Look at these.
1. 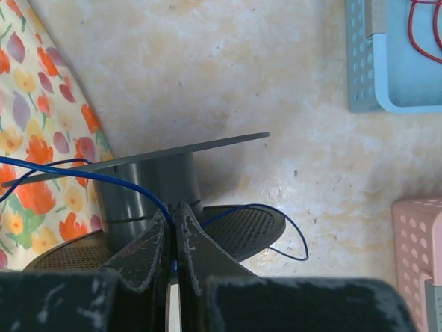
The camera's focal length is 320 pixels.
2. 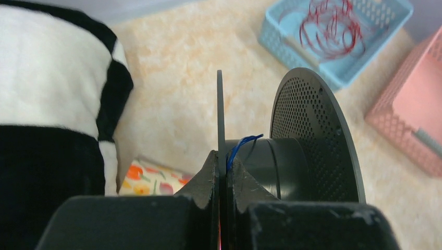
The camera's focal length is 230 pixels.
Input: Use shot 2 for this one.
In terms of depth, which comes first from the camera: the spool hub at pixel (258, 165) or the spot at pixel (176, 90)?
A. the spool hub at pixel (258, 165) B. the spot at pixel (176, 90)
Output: A. the spool hub at pixel (258, 165)
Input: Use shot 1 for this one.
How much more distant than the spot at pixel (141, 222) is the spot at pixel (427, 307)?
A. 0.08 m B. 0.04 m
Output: A. 0.08 m
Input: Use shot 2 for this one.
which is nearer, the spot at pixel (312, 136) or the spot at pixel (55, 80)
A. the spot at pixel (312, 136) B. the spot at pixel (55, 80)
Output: A. the spot at pixel (312, 136)
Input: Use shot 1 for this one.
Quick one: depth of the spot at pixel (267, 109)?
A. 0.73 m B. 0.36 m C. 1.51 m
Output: B. 0.36 m
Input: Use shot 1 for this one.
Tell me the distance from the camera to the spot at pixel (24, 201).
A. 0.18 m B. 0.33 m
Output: B. 0.33 m
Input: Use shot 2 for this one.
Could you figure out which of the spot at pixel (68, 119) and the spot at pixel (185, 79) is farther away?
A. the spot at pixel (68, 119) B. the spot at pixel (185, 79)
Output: B. the spot at pixel (185, 79)
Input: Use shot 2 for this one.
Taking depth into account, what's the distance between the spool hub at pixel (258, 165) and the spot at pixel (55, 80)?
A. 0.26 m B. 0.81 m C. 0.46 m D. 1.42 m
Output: A. 0.26 m
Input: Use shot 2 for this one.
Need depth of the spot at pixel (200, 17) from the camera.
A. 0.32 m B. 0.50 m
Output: B. 0.50 m
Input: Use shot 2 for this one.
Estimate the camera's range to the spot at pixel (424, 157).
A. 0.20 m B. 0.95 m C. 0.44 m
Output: C. 0.44 m
